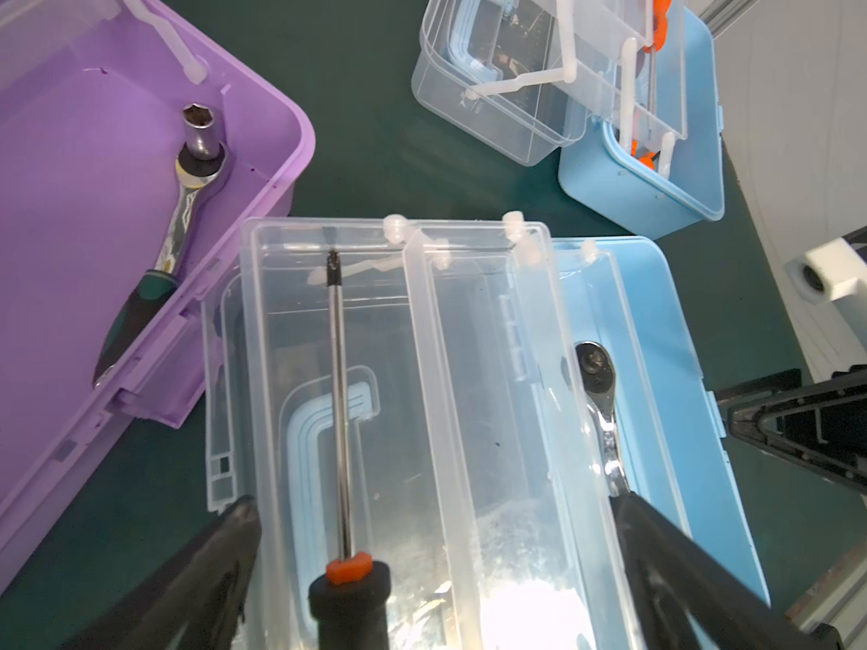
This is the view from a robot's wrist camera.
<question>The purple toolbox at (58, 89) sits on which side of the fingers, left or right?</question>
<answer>left</answer>
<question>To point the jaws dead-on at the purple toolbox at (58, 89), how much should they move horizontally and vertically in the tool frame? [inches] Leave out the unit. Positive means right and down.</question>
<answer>[-8.7, -4.1]</answer>
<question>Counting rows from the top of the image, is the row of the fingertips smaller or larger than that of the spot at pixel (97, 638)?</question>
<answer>smaller</answer>
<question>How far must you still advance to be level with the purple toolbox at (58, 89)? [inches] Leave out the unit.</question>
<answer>7.2</answer>
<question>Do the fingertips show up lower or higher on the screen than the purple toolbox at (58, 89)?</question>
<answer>lower</answer>
